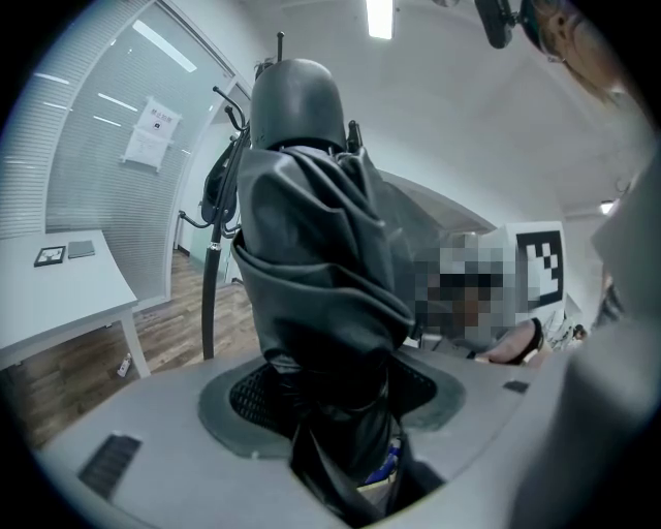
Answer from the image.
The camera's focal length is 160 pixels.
* **the folded black umbrella at column 309, row 238 distance from lens:** 2.6 inches
* **the spot at pixel column 250, row 327 / the spot at pixel column 233, row 348 distance:** 14.3 inches
* **range to the spot at pixel column 383, row 249:** 2.6 inches
* **Distance (the spot at pixel column 242, row 133, the folded black umbrella at column 309, row 238):** 23.1 inches
* **the spot at pixel column 250, row 327 depth value:** 58.7 inches
* **the spot at pixel column 460, row 154 camera distance:** 64.1 inches
